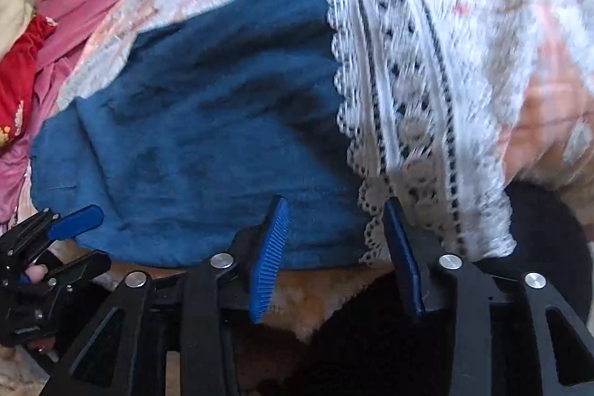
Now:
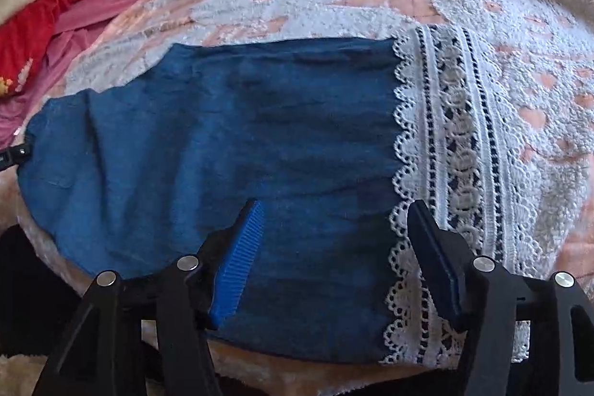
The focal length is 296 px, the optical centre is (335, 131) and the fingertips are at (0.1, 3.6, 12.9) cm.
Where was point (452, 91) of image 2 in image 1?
out of view
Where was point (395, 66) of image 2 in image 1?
out of view
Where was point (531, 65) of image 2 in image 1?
out of view
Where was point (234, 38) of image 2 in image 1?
[194, 8]
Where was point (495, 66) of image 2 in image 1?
out of view
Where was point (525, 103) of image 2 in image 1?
out of view
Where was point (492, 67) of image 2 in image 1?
out of view
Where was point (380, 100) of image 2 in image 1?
[312, 8]
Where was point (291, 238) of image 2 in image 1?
[258, 156]
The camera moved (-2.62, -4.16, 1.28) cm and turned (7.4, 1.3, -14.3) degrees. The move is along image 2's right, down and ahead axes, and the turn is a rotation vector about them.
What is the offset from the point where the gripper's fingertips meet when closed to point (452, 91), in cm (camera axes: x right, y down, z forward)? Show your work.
In image 1: out of view, so can't triangulate
Estimated depth ≈ 15.7 cm
Right of the camera ≈ 6.6 cm
Down from the camera ≈ -2.3 cm
From the fingertips = (right, down, depth) − fingertips = (6.6, -2.3, 15.7) − (0.1, 3.6, 12.9) = (6.5, -5.9, 2.8) cm
Between the fingers? no
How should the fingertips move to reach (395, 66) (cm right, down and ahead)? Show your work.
In image 1: out of view, so can't triangulate
Estimated depth ≈ 18.5 cm
Right of the camera ≈ 3.9 cm
Down from the camera ≈ -4.2 cm
From the fingertips = (right, down, depth) − fingertips = (3.9, -4.2, 18.5) − (0.1, 3.6, 12.9) = (3.8, -7.8, 5.6) cm
Between the fingers? no
